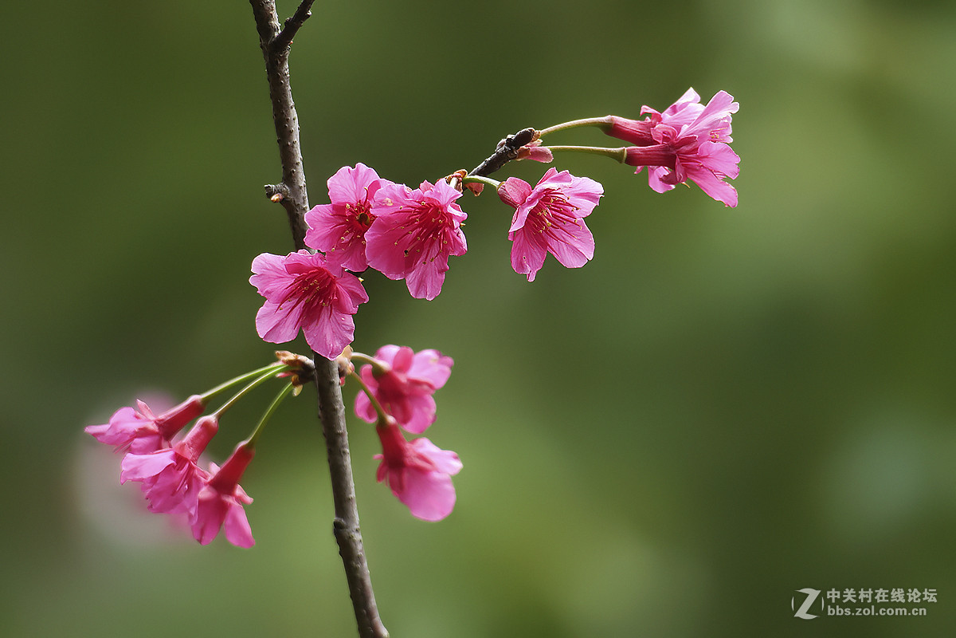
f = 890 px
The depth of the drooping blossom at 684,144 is 19.7cm.
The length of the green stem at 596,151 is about 1.8cm.
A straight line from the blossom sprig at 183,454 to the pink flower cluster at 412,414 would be 5.3cm long.
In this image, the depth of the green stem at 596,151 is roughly 19.9cm.
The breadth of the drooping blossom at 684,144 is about 2.2cm.
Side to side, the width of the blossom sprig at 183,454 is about 3.9cm.
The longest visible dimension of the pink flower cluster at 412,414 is 4.2cm.
